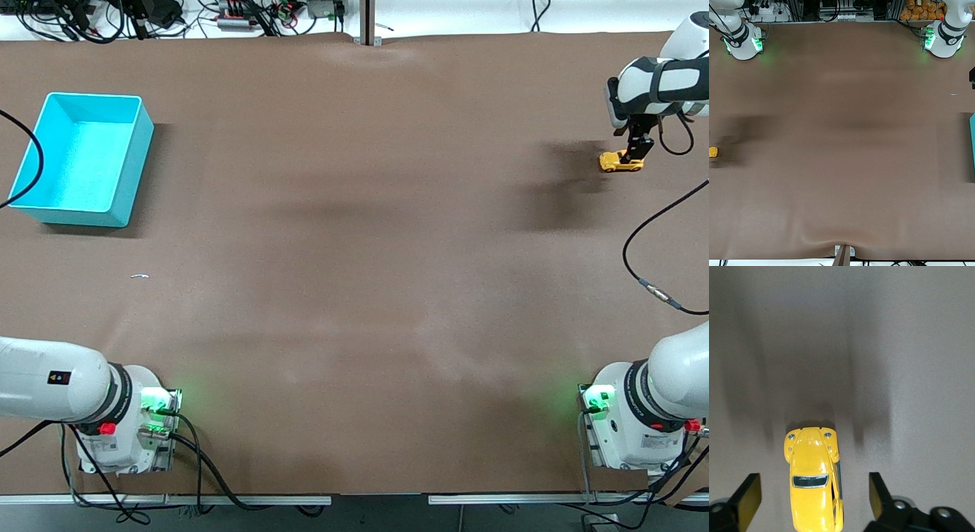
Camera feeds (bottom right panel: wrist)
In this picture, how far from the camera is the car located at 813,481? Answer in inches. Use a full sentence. The car located at 813,481 lies at roughly 6.3 in from the camera.
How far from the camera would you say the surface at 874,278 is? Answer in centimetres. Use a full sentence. The camera is separated from the surface at 874,278 by 18.1 cm.
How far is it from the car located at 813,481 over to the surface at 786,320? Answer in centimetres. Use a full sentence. A string stretched from the car located at 813,481 to the surface at 786,320 would measure 13.7 cm.
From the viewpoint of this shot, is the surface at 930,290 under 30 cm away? yep
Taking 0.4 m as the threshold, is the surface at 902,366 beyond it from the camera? nope
